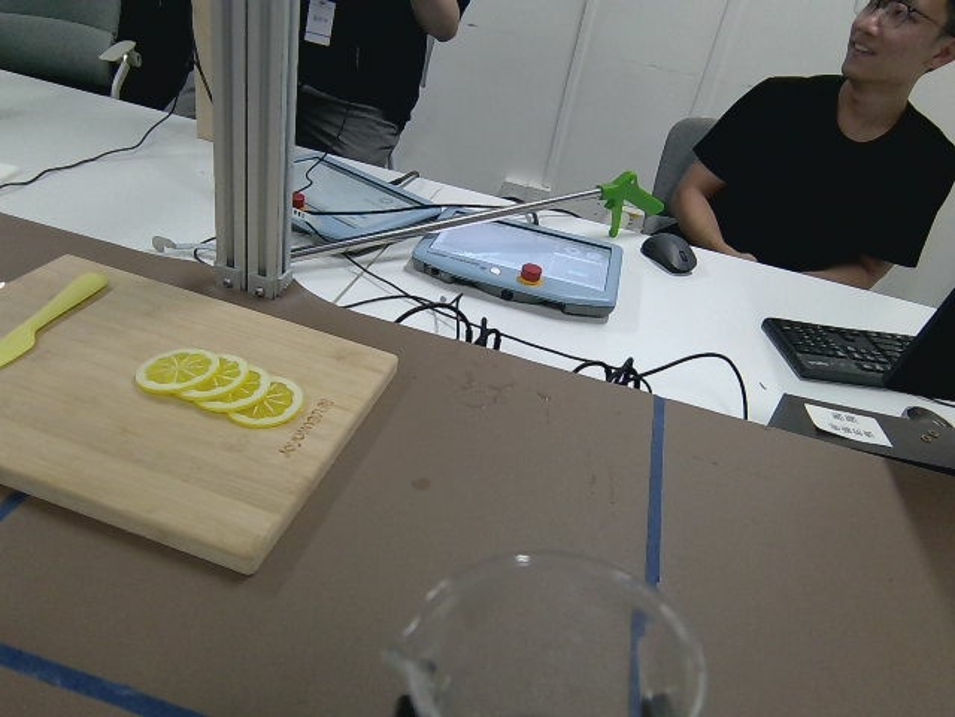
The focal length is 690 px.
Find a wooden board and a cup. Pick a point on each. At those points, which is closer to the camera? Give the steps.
Wooden board: pixel (164, 469), depth ≈ 44.0 cm
Cup: pixel (545, 634), depth ≈ 35.9 cm
Compare the depths: 35.9 < 44.0
Closer: cup
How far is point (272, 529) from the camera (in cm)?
41.8
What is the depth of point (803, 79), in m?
1.44
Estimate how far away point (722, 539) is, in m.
0.50
